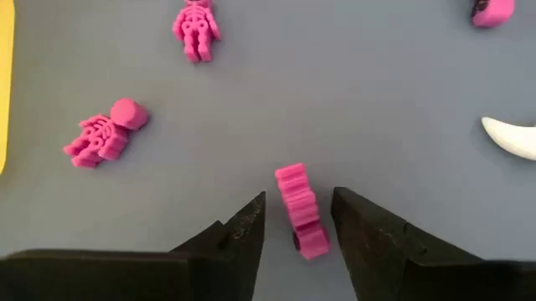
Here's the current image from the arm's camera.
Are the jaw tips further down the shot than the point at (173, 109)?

yes

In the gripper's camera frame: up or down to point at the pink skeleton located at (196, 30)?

up

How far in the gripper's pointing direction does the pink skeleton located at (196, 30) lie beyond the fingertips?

roughly 3.0 cm

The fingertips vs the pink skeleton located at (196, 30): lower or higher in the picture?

lower

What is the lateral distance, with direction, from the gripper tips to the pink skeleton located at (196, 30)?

4.2 cm to the left

